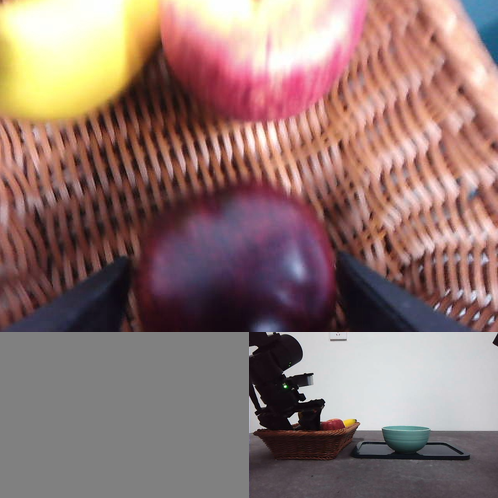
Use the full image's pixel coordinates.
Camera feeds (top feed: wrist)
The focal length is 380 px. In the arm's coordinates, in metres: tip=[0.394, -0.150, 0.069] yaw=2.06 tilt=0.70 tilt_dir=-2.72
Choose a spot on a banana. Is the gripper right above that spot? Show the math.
Banana: at (61, 46)
Going straight down, the gripper lands at: (237, 265)
Gap right in the image ≈ -0.051 m
Gap up in the image ≈ 0.058 m
Image right, in the arm's axes = (cos(yaw), sin(yaw)) = (cos(2.06), sin(2.06)) = (-0.470, 0.883)
Image up, in the arm's axes = (-sin(yaw), cos(yaw)) = (-0.883, -0.470)
Move = gap right * image right + gap up * image up = -0.051 * (-0.470, 0.883) + 0.058 * (-0.883, -0.470) = (-0.027, -0.072) m
New position = tip + move = (0.394, -0.150) + (-0.027, -0.072) = (0.367, -0.222) m
Distance to move = sqrt((-0.027)^2 + (-0.072)^2) = 0.077 m
Lined up (within 0.02 m)? 0.077 >= 0.02, so no
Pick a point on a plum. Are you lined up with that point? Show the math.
Plum: at (237, 290)
Going straight down, the gripper lands at: (237, 265)
Gap right in the image ≈ -0.002 m
Gap up in the image ≈ -0.009 m
Image right, in the arm's axes = (cos(yaw), sin(yaw)) = (cos(2.06), sin(2.06)) = (-0.470, 0.883)
Image up, in the arm's axes = (-sin(yaw), cos(yaw)) = (-0.883, -0.470)
Move = gap right * image right + gap up * image up = -0.002 * (-0.470, 0.883) + (-0.009) * (-0.883, -0.470) = (0.009, 0.002) m
New position = tip + move = (0.394, -0.150) + (0.009, 0.002) = (0.403, -0.148) m
Distance to move = sqrt(0.009^2 + 0.002^2) = 0.009 m
Lined up (within 0.02 m)? 0.009 < 0.02, so yes
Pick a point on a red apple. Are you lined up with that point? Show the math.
Red apple: at (262, 39)
Going straight down, the gripper lands at: (237, 265)
Gap right in the image ≈ 0.006 m
Gap up in the image ≈ 0.059 m
Image right, in the arm's axes = (cos(yaw), sin(yaw)) = (cos(2.06), sin(2.06)) = (-0.470, 0.883)
Image up, in the arm's axes = (-sin(yaw), cos(yaw)) = (-0.883, -0.470)
Move = gap right * image right + gap up * image up = 0.006 * (-0.470, 0.883) + 0.059 * (-0.883, -0.470) = (-0.055, -0.022) m
New position = tip + move = (0.394, -0.150) + (-0.055, -0.022) = (0.339, -0.172) m
Distance to move = sqrt((-0.055)^2 + (-0.022)^2) = 0.059 m
Lined up (within 0.02 m)? 0.059 >= 0.02, so no
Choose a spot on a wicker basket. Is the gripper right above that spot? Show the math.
Wicker basket: at (396, 156)
Going straight down, the gripper lands at: (237, 265)
Gap right in the image ≈ 0.063 m
Gap up in the image ≈ 0.041 m
Image right, in the arm's axes = (cos(yaw), sin(yaw)) = (cos(2.06), sin(2.06)) = (-0.470, 0.883)
Image up, in the arm's axes = (-sin(yaw), cos(yaw)) = (-0.883, -0.470)
Move = gap right * image right + gap up * image up = 0.063 * (-0.470, 0.883) + 0.041 * (-0.883, -0.470) = (-0.066, 0.036) m
New position = tip + move = (0.394, -0.150) + (-0.066, 0.036) = (0.328, -0.114) m
Distance to move = sqrt((-0.066)^2 + 0.036^2) = 0.075 m
Lined up (within 0.02 m)? 0.075 >= 0.02, so no
